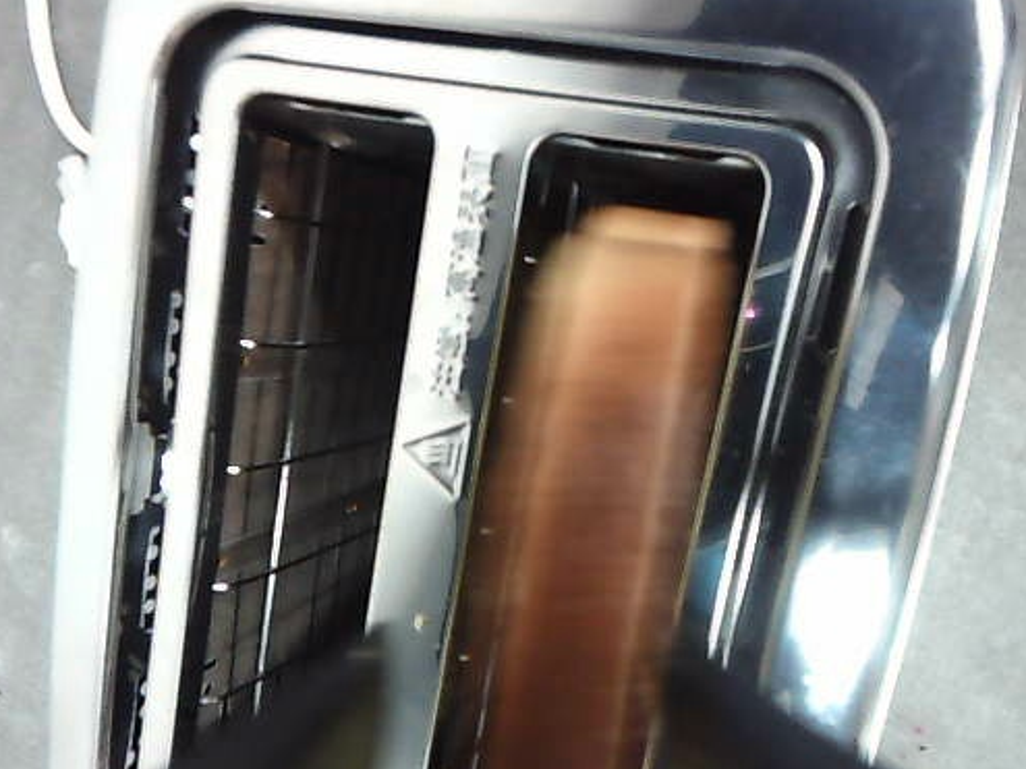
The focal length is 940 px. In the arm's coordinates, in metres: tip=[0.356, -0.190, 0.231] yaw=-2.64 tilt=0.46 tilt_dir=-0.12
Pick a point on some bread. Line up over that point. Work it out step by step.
Bread: at (591, 562)
Where the gripper would land: (572, 649)
Offset right in the image ≈ 0.003 m
Offset up in the image ≈ 0.013 m
Image right, in the arm's axes = (cos(yaw), sin(yaw)) = (cos(-2.64), sin(-2.64)) = (-0.877, -0.481)
Image up, in the arm's axes = (-sin(yaw), cos(yaw)) = (0.481, -0.877)
Move = offset right * image right + offset up * image up = 0.003 * (-0.877, -0.481) + 0.013 * (0.481, -0.877) = (0.004, -0.013) m
New position = tip + move = (0.356, -0.190) + (0.004, -0.013) = (0.360, -0.203) m
Distance to move = sqrt(0.004^2 + (-0.013)^2) = 0.014 m
Lined up before the move (within 0.02 m)? 0.014 < 0.02, so yes
